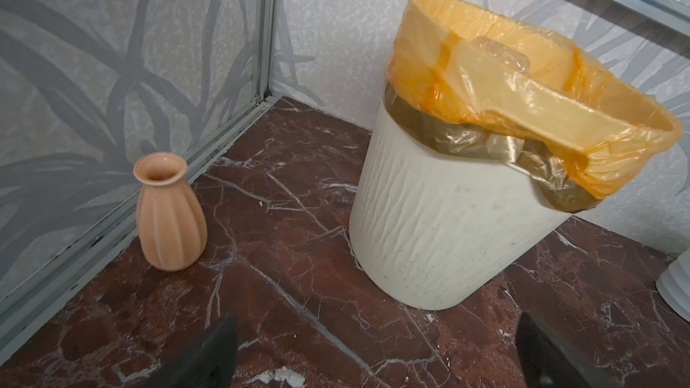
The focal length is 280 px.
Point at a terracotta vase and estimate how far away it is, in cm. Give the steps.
Pixel: (170, 221)
Endpoints: (153, 153), (182, 269)
Size in the image = √((182 − 153)² + (269 − 153)²) = 120 px
Physical size ≈ 12.3 cm
Depth = focal length × physical size / size in the image = 280 × 12.3 / 120 = 28.7 cm
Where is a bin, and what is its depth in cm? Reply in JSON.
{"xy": [431, 226], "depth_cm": 27.5}
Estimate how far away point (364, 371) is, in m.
0.304
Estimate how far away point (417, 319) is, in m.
0.366
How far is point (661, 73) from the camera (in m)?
0.511
